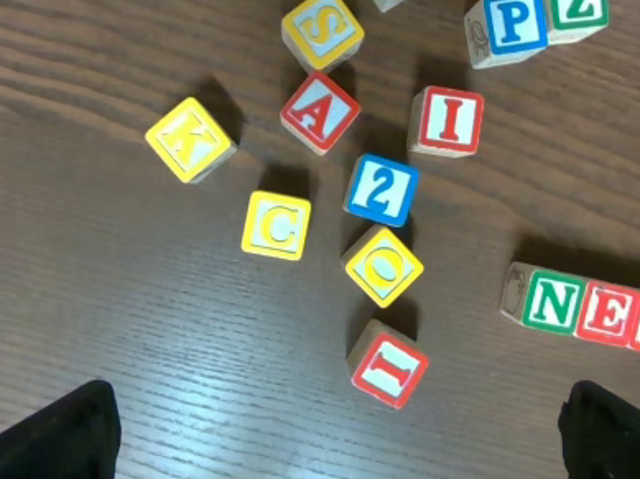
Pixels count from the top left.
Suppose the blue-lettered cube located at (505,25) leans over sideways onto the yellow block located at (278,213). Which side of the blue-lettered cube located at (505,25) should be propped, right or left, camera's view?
left
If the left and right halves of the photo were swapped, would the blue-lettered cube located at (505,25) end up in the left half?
yes
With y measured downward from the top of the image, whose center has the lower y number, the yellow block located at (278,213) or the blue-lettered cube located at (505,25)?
the blue-lettered cube
